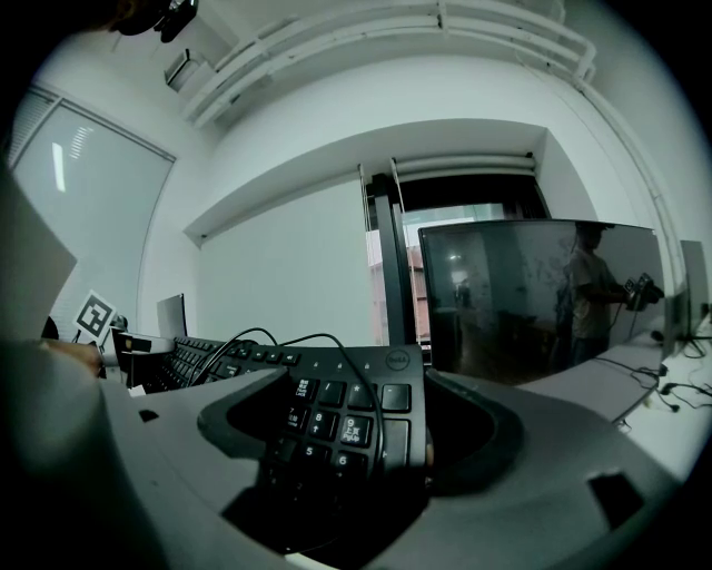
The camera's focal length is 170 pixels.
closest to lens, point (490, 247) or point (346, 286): point (490, 247)
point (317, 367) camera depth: 4.2 in
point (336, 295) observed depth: 24.3 in
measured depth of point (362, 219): 24.4 in
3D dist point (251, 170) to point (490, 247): 39.3 in
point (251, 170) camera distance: 26.1 in
